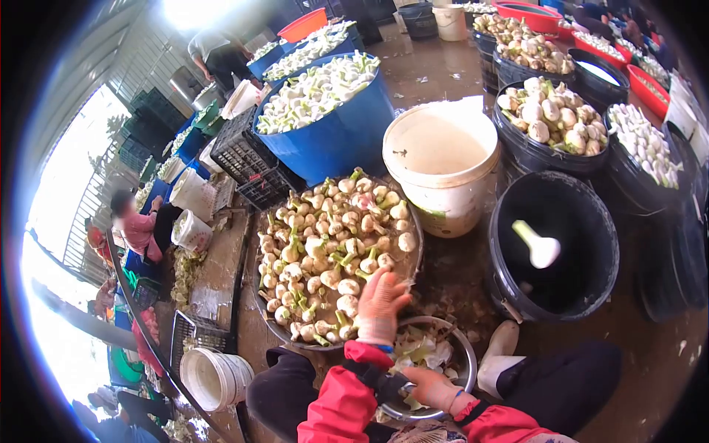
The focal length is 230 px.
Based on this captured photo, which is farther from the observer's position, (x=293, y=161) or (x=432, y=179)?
(x=293, y=161)

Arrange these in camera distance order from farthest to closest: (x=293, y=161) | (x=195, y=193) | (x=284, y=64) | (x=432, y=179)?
(x=195, y=193) → (x=284, y=64) → (x=293, y=161) → (x=432, y=179)

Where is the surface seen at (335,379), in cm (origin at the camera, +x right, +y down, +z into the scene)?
(-6.4, 23.9, 30.0)

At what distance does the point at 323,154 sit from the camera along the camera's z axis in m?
0.91

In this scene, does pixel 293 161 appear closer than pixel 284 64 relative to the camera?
Yes

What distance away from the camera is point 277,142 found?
76.5 cm

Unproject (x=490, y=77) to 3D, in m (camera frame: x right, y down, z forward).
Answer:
(0.655, -0.864, 0.979)

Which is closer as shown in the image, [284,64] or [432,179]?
[432,179]

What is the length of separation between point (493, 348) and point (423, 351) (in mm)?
209

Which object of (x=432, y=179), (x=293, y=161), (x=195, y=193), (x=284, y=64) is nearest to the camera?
(x=432, y=179)

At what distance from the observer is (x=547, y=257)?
296 mm

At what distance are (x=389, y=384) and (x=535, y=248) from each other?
0.33 meters

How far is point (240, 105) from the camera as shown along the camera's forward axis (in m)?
1.10

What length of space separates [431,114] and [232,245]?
130.4cm

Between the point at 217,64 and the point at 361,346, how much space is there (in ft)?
10.04

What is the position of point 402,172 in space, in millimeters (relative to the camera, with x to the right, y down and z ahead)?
(66, -139, 554)

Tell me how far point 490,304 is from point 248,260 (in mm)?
1201

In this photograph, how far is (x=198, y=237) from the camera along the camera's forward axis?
1257 mm

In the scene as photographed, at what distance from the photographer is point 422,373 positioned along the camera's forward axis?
38.7 cm

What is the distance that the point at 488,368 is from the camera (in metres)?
0.47

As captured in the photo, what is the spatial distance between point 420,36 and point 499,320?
2.65m

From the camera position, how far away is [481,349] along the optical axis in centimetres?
57.6

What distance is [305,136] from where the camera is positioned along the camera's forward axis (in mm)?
755
